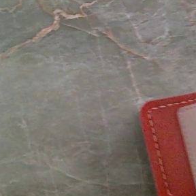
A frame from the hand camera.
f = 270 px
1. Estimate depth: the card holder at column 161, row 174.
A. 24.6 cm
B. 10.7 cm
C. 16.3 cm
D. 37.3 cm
B
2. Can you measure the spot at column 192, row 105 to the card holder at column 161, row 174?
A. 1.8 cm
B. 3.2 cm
B
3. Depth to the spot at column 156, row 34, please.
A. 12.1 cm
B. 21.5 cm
A
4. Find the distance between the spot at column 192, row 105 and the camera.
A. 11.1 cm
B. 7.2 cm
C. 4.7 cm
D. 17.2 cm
A
